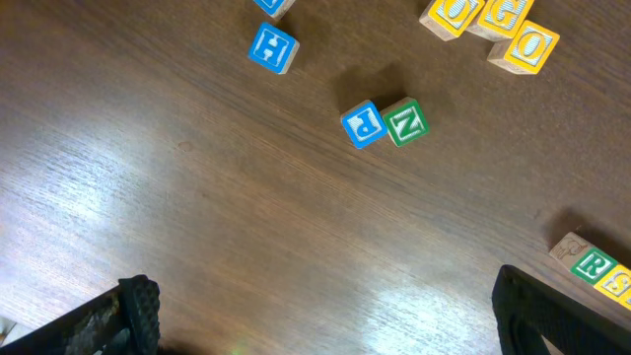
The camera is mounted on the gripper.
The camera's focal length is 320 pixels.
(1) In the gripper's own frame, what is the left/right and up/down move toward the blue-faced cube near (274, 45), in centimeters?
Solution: Left: 3.3cm and up: 5.5cm.
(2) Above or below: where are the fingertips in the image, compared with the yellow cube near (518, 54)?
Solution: Below.
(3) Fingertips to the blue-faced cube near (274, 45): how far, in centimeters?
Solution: 21.3cm.
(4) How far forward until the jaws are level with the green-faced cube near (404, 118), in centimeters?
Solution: 18.8cm.
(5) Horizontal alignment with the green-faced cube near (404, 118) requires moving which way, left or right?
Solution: Right.
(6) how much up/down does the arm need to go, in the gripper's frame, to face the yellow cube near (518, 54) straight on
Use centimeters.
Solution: Up: 5.0cm.
